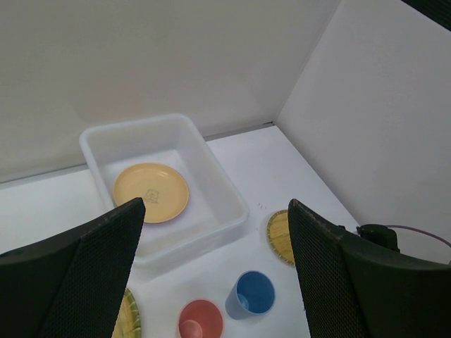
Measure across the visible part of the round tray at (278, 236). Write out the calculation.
True size ≈ 14.0 cm
Edges: (275, 213), (282, 259)
Size in the image = √((282 − 275)² + (259 − 213)²) = 47 px
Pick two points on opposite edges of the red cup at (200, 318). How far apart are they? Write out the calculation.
True size ≈ 8.5 cm
Edges: (179, 318), (223, 318)
Size in the image = 223 − 179 = 44 px
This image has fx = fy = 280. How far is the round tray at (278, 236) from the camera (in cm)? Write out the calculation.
Distance from the camera = focal length × true size ÷ size in the image = 280 × 14.0 ÷ 47 = 83.4 cm
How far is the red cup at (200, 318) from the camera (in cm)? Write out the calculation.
Distance from the camera = focal length × true size ÷ size in the image = 280 × 8.5 ÷ 44 = 54.1 cm
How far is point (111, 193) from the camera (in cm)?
72.4
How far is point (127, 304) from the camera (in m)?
0.574
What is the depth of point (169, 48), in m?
0.643
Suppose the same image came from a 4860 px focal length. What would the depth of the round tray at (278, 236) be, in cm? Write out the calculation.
Distance from the camera = focal length × true size ÷ size in the image = 4860 × 14.0 ÷ 47 = 1447.7 cm
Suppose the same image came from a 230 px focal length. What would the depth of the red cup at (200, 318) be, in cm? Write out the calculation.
Distance from the camera = focal length × true size ÷ size in the image = 230 × 8.5 ÷ 44 = 44.4 cm
